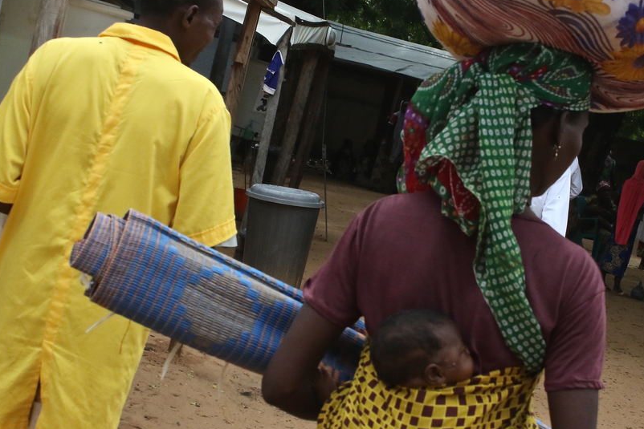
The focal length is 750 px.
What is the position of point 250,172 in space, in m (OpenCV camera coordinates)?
(-1.38, -0.80, 14.45)

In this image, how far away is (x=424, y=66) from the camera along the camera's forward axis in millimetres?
13761

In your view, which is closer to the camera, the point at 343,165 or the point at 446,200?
the point at 446,200

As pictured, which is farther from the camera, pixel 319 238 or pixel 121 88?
pixel 319 238

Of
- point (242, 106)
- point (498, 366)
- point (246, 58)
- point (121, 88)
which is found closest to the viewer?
point (498, 366)

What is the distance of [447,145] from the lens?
4.18ft

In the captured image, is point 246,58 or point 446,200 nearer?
point 446,200

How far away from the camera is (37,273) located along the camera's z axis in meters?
2.07

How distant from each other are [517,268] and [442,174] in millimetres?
215

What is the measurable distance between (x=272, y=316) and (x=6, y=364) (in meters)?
0.98

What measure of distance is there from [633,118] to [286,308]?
20923 mm

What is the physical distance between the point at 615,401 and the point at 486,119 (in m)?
5.87

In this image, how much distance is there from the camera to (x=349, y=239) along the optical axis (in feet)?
4.50

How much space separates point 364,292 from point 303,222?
5.47 m

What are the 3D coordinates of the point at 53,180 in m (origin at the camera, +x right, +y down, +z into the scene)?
(-0.73, -0.09, 2.06)

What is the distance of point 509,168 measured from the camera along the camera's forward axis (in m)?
1.26

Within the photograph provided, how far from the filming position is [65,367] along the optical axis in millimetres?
2088

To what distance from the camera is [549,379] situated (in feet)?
4.06

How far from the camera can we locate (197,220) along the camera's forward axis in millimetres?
2146

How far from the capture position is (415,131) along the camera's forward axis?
1433mm

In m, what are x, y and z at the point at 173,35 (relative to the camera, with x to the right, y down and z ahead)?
(-0.44, -0.53, 2.24)

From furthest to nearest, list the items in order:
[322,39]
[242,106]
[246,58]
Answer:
[242,106], [322,39], [246,58]

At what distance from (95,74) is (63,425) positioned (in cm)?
97
